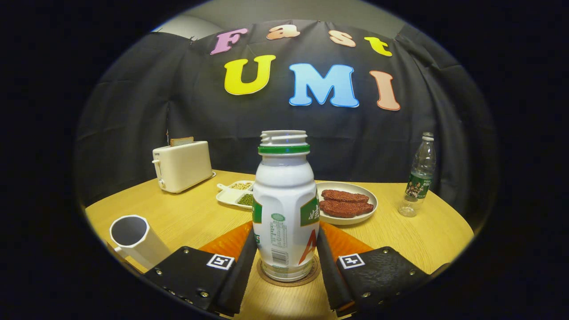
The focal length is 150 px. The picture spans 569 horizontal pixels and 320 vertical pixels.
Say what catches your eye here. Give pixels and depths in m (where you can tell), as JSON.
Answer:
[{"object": "clear water bottle", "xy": [420, 176]}, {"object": "orange mat", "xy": [290, 281]}, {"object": "white juice bottle", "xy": [285, 204], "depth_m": 0.093}, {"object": "round brown coaster", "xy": [312, 272]}, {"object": "wooden table", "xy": [187, 213], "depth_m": 0.303}, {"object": "white cup", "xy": [134, 240]}]

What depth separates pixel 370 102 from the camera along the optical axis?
0.61 m

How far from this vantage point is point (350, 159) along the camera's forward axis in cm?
70.0

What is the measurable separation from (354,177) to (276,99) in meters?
0.63

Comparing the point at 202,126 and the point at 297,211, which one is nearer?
the point at 297,211

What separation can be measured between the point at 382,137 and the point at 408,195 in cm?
50.4

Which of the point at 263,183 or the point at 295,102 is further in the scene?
the point at 295,102

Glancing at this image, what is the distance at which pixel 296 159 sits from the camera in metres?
0.10

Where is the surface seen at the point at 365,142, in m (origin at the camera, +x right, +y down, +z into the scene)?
(0.395, -0.137, 0.665)

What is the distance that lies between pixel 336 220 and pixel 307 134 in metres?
0.55

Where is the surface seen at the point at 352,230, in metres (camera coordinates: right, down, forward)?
(0.134, 0.153, 0.253)

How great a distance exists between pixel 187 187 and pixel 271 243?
49.4 cm

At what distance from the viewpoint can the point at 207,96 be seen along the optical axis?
74.8cm

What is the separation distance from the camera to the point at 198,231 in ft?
0.79

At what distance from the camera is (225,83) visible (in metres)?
0.71

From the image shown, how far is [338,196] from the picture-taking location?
0.33 m

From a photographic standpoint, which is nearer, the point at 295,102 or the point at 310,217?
the point at 310,217

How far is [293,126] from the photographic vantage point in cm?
71.6
